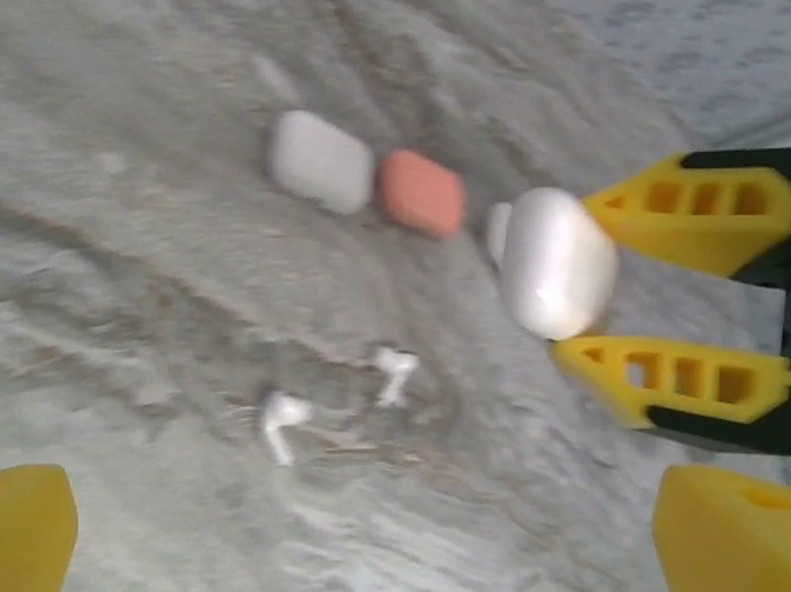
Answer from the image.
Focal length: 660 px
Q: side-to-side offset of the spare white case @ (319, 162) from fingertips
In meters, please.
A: 0.017 m left
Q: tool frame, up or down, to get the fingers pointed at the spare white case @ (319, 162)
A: down
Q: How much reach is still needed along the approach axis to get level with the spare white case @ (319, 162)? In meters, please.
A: 0.249 m
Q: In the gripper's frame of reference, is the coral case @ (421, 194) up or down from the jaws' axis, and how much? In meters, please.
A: 0.063 m down
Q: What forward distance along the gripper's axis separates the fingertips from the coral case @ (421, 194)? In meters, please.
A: 0.287 m
